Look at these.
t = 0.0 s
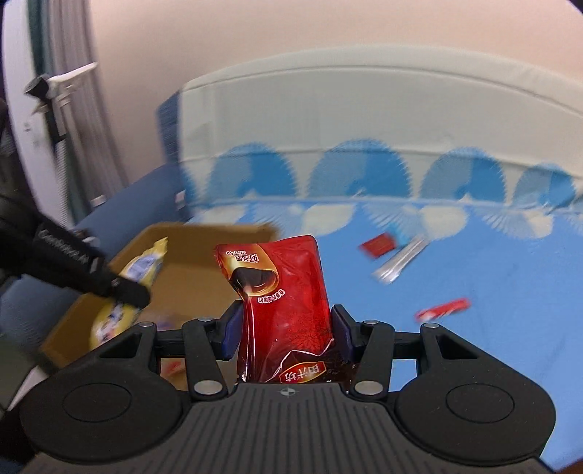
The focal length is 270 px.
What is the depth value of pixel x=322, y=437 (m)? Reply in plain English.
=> The z-distance from the camera to pixel x=322, y=437 is 0.042 m.
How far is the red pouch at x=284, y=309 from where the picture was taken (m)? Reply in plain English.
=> Along the camera's viewing axis, the red pouch at x=284, y=309 is 0.139 m out.
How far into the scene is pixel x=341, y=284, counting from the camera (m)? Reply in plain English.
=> The estimated depth of pixel x=341, y=284 from the camera is 0.478 m.
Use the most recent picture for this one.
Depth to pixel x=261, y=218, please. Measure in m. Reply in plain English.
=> Pixel x=261, y=218 lies at roughly 0.713 m from the camera.
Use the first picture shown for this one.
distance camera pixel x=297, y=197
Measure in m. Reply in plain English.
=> Measured from the camera, pixel x=297, y=197 is 0.726 m away.
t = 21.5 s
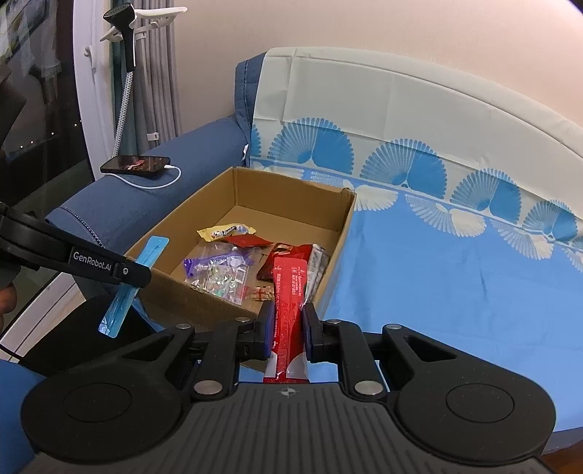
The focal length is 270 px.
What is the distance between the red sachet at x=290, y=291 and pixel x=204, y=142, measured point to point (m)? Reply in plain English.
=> The direct distance between the red sachet at x=290, y=291 and pixel x=204, y=142 works out to 0.648 m.
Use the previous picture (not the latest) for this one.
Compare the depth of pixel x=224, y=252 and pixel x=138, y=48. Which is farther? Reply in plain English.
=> As for pixel x=224, y=252 and pixel x=138, y=48, the farther away is pixel x=138, y=48.
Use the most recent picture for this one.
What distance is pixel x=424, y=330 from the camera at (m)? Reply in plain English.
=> The photo places pixel x=424, y=330 at a depth of 0.414 m.
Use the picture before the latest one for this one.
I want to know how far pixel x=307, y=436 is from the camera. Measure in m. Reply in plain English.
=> Along the camera's viewing axis, pixel x=307, y=436 is 0.043 m out.
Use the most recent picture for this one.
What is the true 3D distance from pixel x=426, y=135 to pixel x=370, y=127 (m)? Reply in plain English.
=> In the real scene, pixel x=426, y=135 and pixel x=370, y=127 are separated by 0.167 m, point to point.
